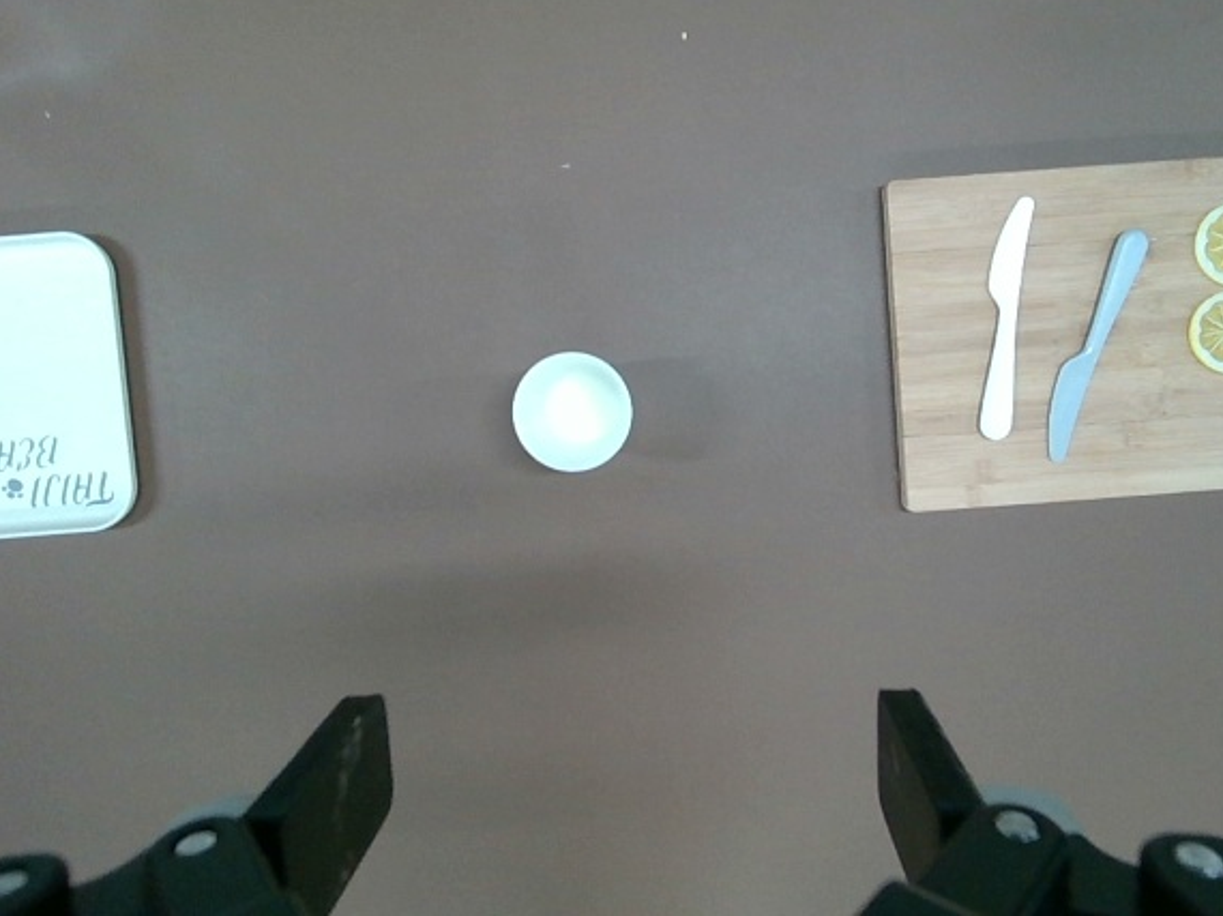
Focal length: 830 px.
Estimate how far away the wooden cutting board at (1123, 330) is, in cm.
59.6
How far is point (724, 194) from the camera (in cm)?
60.3
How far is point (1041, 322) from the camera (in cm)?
59.1
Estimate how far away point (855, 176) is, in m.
0.602
